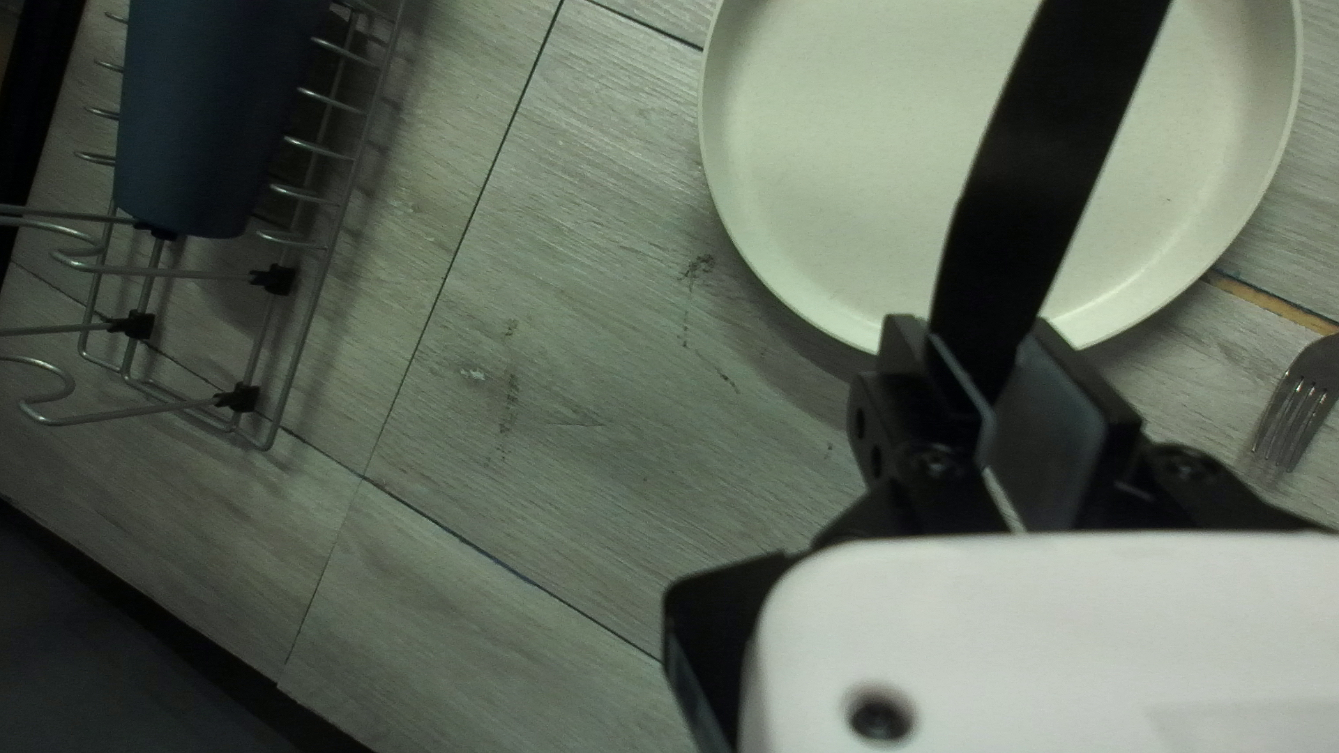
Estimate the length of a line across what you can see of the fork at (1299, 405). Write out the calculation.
Physical span ~ 2.5 cm
Opposite edges: (1275, 389), (1324, 421)
Span in pixels = sqrt((1324 - 1275)**2 + (421 - 389)**2) = 59 px
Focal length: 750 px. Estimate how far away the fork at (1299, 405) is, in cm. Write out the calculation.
Depth = focal length * physical span / span in pixels = 750 * 2.5 / 59 = 31.8 cm
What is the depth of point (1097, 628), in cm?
7.1
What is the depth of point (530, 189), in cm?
43.1
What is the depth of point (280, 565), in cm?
50.7
